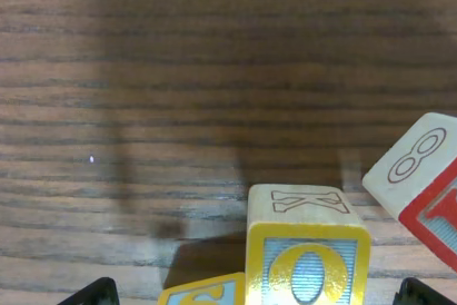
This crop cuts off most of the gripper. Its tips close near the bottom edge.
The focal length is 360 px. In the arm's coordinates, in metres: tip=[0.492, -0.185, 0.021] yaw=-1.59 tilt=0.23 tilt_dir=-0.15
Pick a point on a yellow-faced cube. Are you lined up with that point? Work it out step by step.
Yellow-faced cube: pixel (307, 232)
Where the gripper would land: (250, 299)
Offset right in the picture ≈ 0.014 m
Offset up in the picture ≈ 0.021 m
Picture right, in the arm's axes = (cos(yaw), sin(yaw)) = (cos(-1.59), sin(-1.59)) = (-0.019, -1.000)
Picture up, in the arm's axes = (-sin(yaw), cos(yaw)) = (1.000, -0.019)
Move = offset right × picture right + offset up × picture up = 0.014 × (-0.019, -1.000) + 0.021 × (1.000, -0.019) = (0.021, -0.014) m
Goal = tip + move = (0.492, -0.185) + (0.021, -0.014) = (0.513, -0.199) m
Length of the move = √(0.021² + (-0.014)²) = 0.025 m
Lined up (within 0.02 m)? 0.025 ≥ 0.02, so no
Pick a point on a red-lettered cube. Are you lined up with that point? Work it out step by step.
Red-lettered cube: pixel (455, 183)
Where the gripper would land: (250, 299)
Offset right in the picture ≈ 0.047 m
Offset up in the picture ≈ 0.034 m
Picture right, in the arm's axes = (cos(yaw), sin(yaw)) = (cos(-1.59), sin(-1.59)) = (-0.019, -1.000)
Picture up, in the arm's axes = (-sin(yaw), cos(yaw)) = (1.000, -0.019)
Move = offset right × picture right + offset up × picture up = 0.047 × (-0.019, -1.000) + 0.034 × (1.000, -0.019) = (0.033, -0.048) m
Goal = tip + move = (0.492, -0.185) + (0.033, -0.048) = (0.525, -0.233) m
Length of the move = √(0.033² + (-0.048)²) = 0.058 m
Lined up (within 0.02 m)? 0.058 ≥ 0.02, so no
